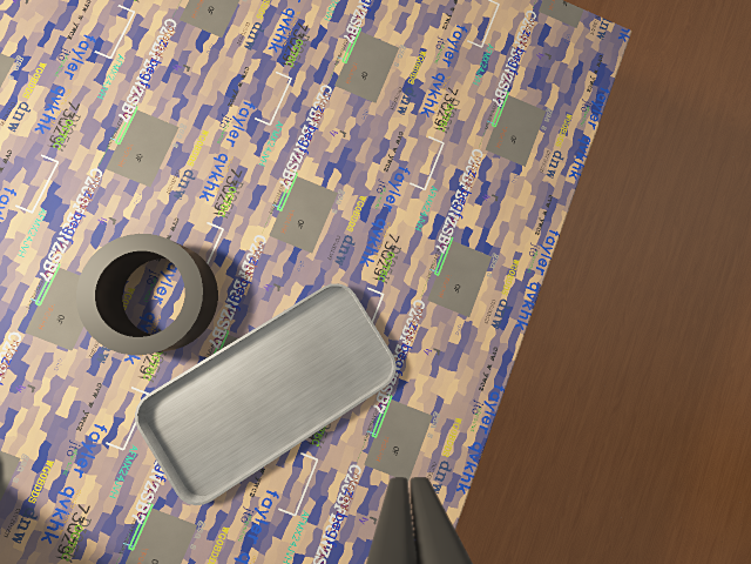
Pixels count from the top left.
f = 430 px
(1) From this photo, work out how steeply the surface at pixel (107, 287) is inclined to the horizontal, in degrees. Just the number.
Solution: 90
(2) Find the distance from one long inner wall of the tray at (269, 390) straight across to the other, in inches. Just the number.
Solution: 4.3
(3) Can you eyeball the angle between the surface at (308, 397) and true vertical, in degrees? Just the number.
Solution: 90
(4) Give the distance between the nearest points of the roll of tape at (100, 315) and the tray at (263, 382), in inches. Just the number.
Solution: 0.9
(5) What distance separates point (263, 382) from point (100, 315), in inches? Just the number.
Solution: 6.1
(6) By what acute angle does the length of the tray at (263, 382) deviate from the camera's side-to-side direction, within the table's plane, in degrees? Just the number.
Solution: 32
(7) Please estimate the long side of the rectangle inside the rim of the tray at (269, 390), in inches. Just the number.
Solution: 9.1
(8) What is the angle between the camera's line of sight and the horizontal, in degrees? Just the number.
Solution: 83
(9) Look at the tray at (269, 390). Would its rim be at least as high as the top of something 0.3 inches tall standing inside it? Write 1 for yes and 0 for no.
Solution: 1
